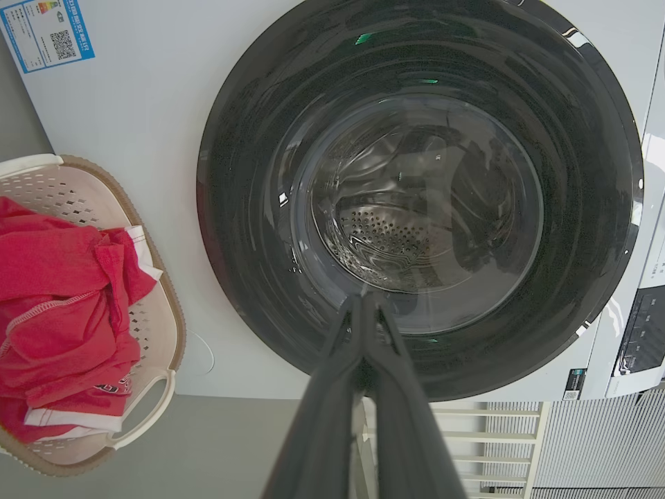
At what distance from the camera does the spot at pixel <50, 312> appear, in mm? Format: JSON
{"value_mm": 309}
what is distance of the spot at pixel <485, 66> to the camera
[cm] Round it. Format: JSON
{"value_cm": 27}
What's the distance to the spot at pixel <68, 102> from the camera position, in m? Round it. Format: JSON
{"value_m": 0.39}
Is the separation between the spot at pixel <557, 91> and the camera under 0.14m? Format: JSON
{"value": false}
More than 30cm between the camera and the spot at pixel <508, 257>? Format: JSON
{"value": true}
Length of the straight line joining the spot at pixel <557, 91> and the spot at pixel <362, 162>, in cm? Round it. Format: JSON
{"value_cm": 20}
